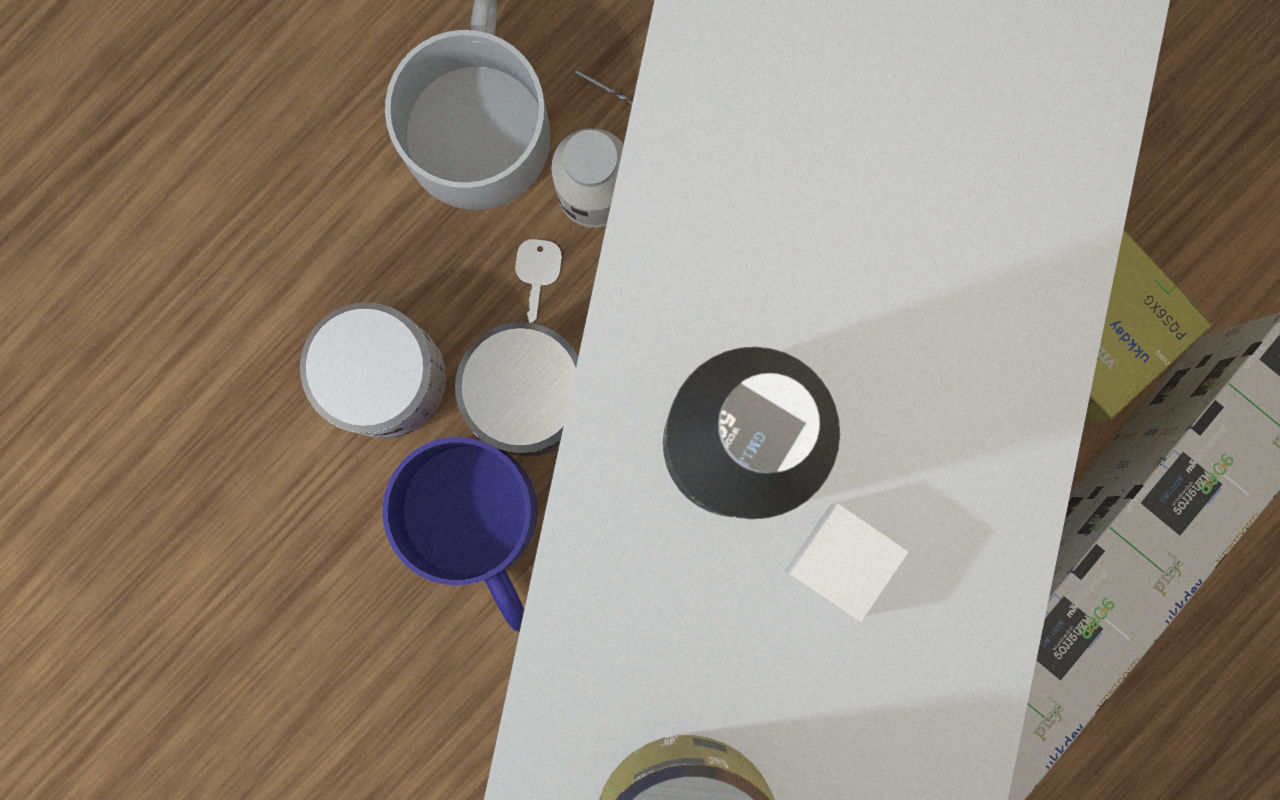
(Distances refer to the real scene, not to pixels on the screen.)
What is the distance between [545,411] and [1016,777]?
327mm

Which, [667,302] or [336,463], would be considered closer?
[667,302]

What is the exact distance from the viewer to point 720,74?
91.9 cm

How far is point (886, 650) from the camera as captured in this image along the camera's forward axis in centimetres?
90.8

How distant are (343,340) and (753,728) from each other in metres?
0.446

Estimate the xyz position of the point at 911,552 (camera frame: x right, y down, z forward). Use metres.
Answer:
(0.111, 0.062, 0.910)

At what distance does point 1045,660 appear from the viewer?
117.4 centimetres

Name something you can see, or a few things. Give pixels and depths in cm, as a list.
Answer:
- bottle (587, 175): 124.1 cm
- key (537, 268): 137.0 cm

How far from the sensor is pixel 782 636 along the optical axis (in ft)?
2.980

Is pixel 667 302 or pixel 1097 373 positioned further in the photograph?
pixel 1097 373

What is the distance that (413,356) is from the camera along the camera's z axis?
1.260 meters

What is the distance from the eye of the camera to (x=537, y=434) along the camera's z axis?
49.52 inches

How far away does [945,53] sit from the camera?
0.920 metres

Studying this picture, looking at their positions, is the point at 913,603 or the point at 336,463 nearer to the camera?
the point at 913,603

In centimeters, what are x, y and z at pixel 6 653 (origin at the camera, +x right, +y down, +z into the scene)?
(-38.6, 15.4, 136.1)

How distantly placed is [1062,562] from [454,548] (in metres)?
0.372

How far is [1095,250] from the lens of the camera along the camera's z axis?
0.916m

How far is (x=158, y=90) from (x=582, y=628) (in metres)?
0.613
